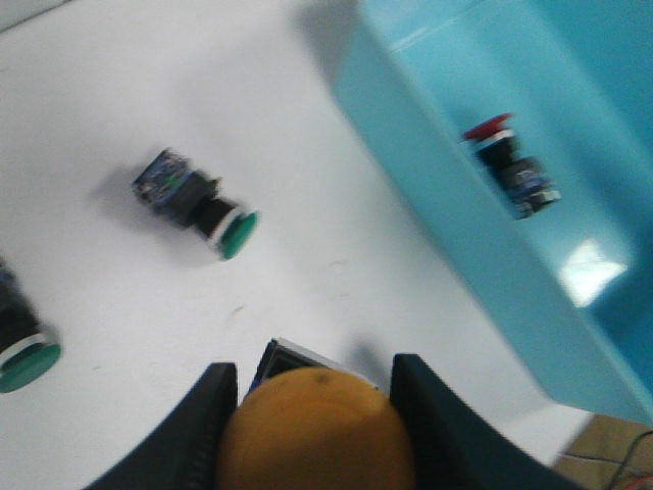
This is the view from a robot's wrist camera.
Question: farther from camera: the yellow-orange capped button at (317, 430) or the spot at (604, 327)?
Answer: spot at (604, 327)

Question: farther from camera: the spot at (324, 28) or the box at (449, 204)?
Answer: spot at (324, 28)

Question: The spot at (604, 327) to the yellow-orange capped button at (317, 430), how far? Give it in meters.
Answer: 0.396

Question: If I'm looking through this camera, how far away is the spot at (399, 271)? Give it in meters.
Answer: 0.381

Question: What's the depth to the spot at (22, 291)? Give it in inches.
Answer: 12.5

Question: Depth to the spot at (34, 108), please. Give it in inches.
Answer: 13.5

